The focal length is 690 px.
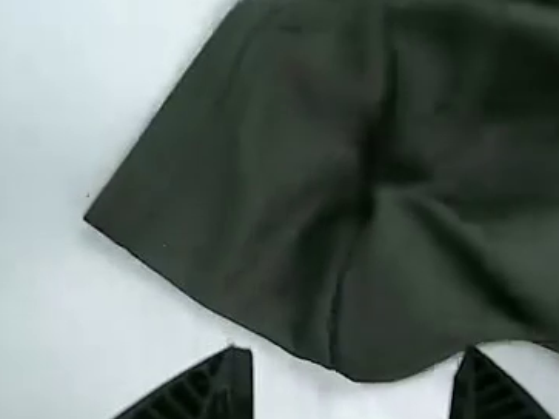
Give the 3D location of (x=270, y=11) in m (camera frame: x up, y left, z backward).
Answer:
(0.065, 0.003, -0.239)

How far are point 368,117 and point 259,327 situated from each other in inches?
3.21

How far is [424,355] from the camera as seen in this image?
23.5 cm

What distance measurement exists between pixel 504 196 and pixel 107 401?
161 millimetres

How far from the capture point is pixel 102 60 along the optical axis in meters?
0.25

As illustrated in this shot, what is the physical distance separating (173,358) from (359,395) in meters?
0.07

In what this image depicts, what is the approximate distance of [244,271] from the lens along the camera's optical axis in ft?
0.80

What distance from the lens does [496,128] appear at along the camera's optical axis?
22.9 cm

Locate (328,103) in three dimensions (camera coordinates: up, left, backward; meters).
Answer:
(0.035, -0.017, -0.237)

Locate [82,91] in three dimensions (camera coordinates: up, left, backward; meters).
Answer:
(0.041, 0.070, -0.251)

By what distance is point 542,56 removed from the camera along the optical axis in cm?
22.5

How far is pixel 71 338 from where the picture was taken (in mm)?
257

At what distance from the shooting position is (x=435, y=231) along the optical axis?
0.766 feet

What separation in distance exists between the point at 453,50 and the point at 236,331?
0.12 metres

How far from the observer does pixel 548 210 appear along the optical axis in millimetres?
228

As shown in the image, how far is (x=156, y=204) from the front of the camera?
0.25m

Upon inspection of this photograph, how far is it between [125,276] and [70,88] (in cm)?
6.9

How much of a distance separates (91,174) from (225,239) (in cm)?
5.4
